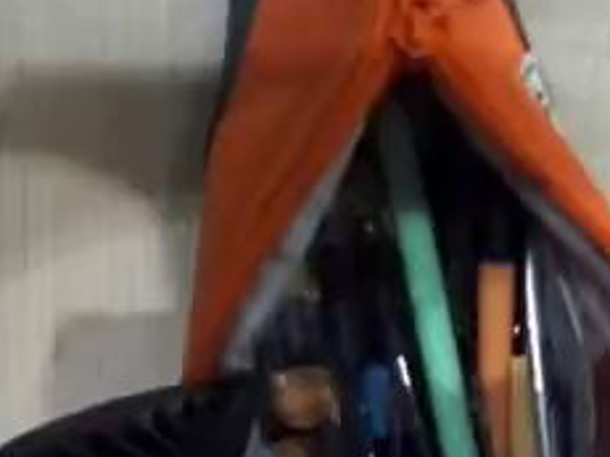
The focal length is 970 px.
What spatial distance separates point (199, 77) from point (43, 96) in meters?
0.04

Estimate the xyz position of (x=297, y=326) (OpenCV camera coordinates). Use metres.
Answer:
(-0.002, 0.028, 0.276)

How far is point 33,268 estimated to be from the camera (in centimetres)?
29.7

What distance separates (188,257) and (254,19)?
0.249 feet

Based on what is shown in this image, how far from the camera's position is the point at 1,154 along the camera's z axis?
29.1 cm

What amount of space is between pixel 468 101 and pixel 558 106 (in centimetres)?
9.3

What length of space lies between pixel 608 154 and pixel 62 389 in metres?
0.18

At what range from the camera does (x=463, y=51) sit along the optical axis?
0.22 m

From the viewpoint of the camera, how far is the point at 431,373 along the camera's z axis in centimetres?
26.8

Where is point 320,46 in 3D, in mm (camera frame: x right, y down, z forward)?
(4, -41, 226)

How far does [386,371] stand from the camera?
0.27m

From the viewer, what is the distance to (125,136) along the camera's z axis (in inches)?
11.50

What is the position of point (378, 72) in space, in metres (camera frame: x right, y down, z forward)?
(0.017, -0.034, 0.215)

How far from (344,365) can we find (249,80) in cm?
8.3

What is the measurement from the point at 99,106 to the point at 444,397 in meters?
0.13

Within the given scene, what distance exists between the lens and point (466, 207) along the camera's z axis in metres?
0.27

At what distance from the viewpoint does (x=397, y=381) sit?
273 mm

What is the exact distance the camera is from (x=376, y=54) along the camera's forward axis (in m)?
0.22
